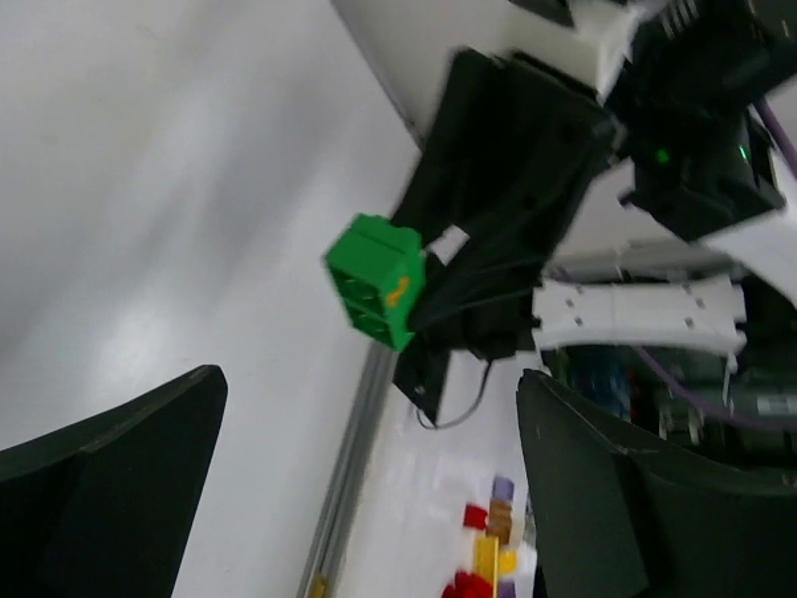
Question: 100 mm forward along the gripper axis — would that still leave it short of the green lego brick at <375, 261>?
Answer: No

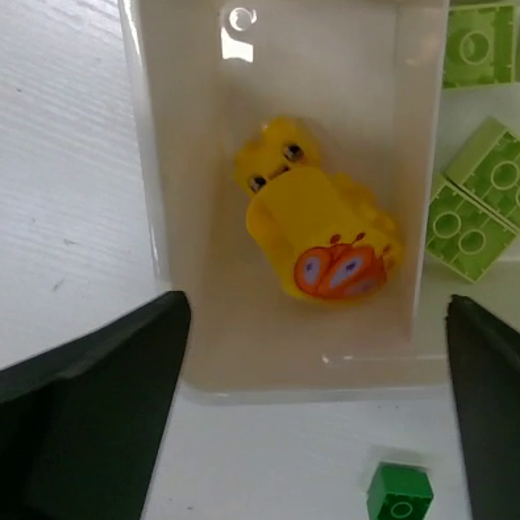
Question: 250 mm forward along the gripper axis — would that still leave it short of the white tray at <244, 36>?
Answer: No

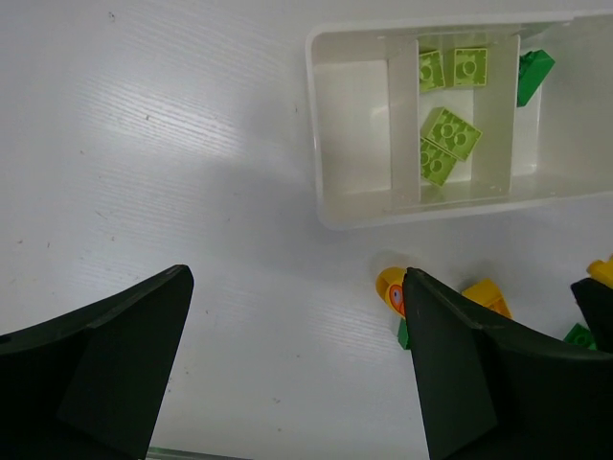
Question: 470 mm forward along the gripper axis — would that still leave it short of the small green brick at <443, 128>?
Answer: No

